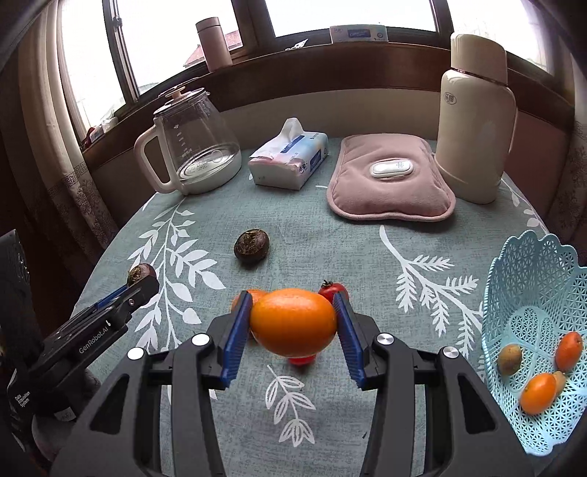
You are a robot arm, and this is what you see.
the dark wrinkled fruit at pixel (251, 247) width estimate = 43 millimetres
